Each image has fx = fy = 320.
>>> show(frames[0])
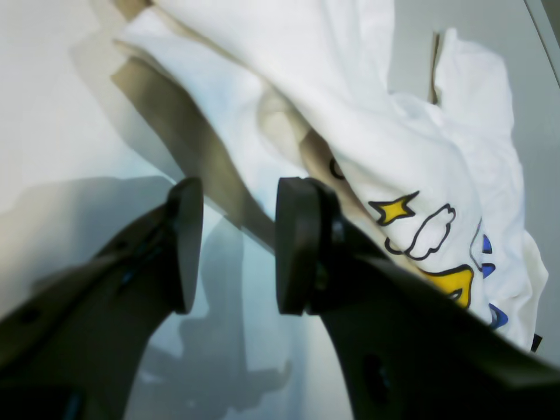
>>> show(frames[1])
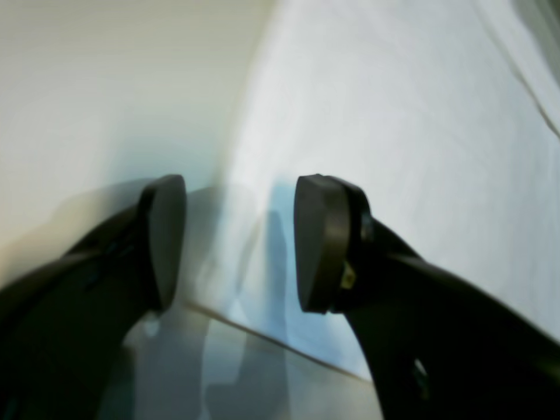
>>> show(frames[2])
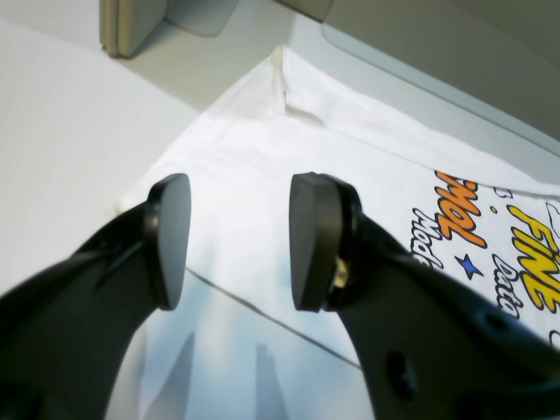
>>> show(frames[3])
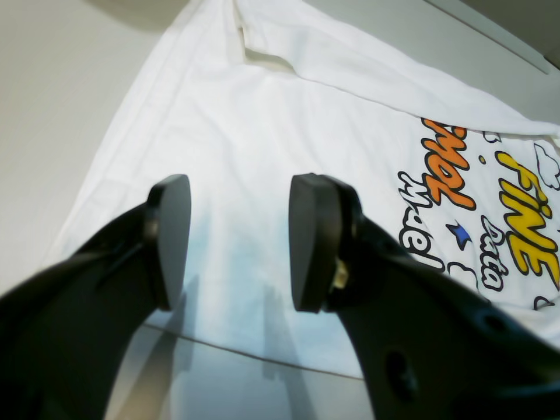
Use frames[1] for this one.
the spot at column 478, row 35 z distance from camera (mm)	292
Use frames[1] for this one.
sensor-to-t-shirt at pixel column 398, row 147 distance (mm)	206
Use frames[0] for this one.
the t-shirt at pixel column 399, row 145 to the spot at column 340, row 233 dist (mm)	105
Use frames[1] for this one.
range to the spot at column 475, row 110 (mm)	275
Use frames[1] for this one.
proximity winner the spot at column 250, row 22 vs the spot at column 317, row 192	spot at column 317, row 192
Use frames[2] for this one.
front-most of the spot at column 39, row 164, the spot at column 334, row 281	spot at column 334, row 281
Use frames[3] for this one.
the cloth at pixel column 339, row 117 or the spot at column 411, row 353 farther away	cloth at pixel column 339, row 117
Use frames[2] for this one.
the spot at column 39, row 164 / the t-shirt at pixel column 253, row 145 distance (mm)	157
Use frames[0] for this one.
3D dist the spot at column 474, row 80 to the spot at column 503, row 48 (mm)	99
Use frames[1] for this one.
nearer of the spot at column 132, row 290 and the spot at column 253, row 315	spot at column 132, row 290
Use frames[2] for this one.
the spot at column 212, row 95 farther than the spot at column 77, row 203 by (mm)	106
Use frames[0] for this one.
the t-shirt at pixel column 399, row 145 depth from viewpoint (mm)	171
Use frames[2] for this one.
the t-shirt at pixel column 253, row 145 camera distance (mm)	273
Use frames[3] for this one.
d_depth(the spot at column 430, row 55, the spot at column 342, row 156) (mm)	136
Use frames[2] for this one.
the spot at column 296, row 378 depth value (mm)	184
